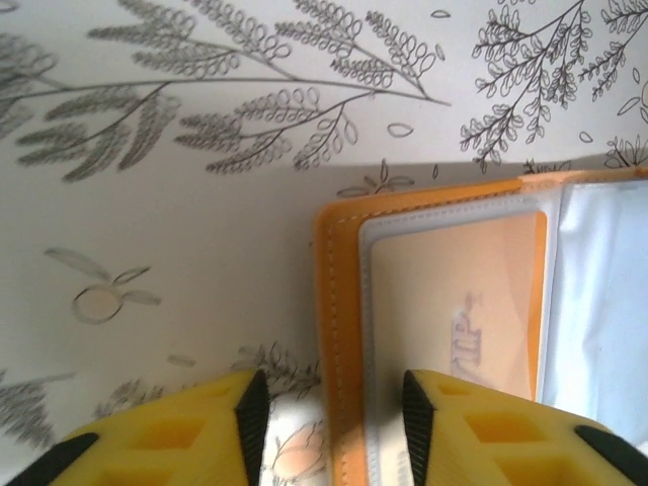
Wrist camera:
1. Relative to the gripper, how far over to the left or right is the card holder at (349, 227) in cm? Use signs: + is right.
+0.3
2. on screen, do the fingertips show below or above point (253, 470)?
above
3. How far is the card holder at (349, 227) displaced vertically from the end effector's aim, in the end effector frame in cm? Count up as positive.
+3.7
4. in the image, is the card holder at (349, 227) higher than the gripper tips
yes
